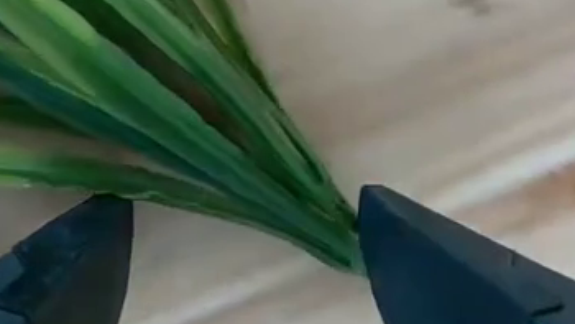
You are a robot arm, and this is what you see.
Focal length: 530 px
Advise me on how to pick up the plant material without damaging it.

Grip gently near the narrow, gathered end.

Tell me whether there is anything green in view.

Yes, there is a green bunch of long, thin leaves or stems.

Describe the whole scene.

A bunch of long green leaves or stems fans out from the upper left and narrows to a point near the middle of the view. Two dark gripper fingers reach in from the bottom, one on each side of the narrow end. The surface behind them is pale, with light and brownish streaks.

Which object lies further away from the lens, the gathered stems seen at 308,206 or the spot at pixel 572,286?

The gathered stems seen at 308,206

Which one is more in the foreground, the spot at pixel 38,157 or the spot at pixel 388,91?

The spot at pixel 38,157

